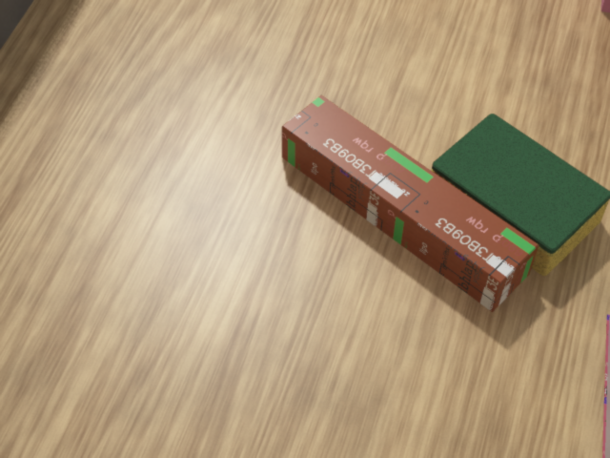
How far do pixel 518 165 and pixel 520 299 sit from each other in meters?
0.10

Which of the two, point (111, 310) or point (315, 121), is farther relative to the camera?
point (315, 121)

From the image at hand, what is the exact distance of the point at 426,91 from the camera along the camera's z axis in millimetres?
870

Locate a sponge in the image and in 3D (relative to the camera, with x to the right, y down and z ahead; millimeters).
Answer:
[525,188], at (155, -28, 770)

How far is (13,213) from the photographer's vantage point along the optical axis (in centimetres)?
79.5

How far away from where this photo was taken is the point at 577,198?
0.77 meters

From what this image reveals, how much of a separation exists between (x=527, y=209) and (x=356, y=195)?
0.12m

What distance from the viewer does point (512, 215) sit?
756 mm

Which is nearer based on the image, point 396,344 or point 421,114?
point 396,344

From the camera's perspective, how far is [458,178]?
775 millimetres

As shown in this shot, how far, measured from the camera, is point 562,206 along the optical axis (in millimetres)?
761

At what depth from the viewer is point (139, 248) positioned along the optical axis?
0.78 meters

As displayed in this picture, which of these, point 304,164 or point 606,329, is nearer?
point 606,329

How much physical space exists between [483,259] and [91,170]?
29.9cm

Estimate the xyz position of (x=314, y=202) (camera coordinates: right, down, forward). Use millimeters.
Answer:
(7, -19, 804)

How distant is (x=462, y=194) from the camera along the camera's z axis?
76.3 cm

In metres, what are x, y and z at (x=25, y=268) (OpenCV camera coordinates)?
(-0.196, 0.028, 0.767)

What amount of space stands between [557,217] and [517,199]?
3.0 cm
